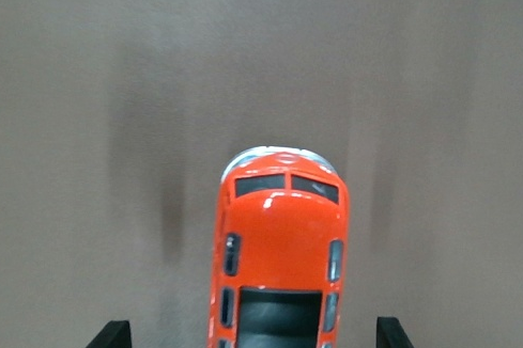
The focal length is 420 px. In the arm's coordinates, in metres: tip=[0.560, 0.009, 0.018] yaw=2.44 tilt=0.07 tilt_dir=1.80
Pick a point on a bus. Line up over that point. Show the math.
Bus: at (277, 286)
Where the gripper would land: (256, 327)
Gap right in the image ≈ 0.008 m
Gap up in the image ≈ 0.026 m
Image right, in the arm's axes = (cos(yaw), sin(yaw)) = (cos(2.44), sin(2.44)) = (-0.764, 0.645)
Image up, in the arm's axes = (-sin(yaw), cos(yaw)) = (-0.645, -0.764)
Move = gap right * image right + gap up * image up = 0.008 * (-0.764, 0.645) + 0.026 * (-0.645, -0.764) = (-0.023, -0.015) m
New position = tip + move = (0.560, 0.009) + (-0.023, -0.015) = (0.537, -0.006) m
Length of the move = sqrt((-0.023)^2 + (-0.015)^2) = 0.027 m
Already lined up (within 0.02 m)? 0.027 >= 0.02, so no
